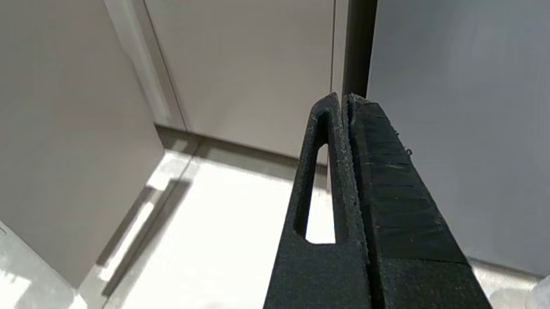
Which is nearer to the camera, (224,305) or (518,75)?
(518,75)

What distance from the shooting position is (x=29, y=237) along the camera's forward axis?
2.041 ft

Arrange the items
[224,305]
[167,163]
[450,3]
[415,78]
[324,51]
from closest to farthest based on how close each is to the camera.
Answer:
[450,3], [415,78], [324,51], [224,305], [167,163]

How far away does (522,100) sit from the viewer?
0.476 meters

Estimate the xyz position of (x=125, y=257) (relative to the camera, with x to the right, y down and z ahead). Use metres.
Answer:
(-0.290, 0.198, 0.887)

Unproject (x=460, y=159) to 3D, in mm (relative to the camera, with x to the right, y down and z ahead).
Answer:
(260, 6, 589)

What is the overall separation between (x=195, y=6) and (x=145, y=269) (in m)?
0.510

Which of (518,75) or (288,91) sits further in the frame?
(288,91)

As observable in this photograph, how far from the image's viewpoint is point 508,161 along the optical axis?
0.555 meters

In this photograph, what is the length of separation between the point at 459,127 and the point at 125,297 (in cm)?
66.5

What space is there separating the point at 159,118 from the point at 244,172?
213mm

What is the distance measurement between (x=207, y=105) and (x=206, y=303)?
1.203ft

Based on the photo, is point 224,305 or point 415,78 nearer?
point 415,78

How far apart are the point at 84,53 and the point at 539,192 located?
0.664 metres

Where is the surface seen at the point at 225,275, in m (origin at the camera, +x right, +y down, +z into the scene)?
(-0.091, 0.228, 0.851)

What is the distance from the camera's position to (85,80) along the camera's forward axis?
2.098ft

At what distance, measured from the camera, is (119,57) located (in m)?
0.699

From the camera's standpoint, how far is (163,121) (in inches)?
36.82

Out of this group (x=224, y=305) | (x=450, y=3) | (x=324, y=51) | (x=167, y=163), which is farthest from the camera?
(x=167, y=163)

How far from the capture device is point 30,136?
0.575 metres

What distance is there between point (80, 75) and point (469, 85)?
523 millimetres

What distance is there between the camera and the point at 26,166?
582 millimetres

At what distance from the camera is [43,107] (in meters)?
0.582
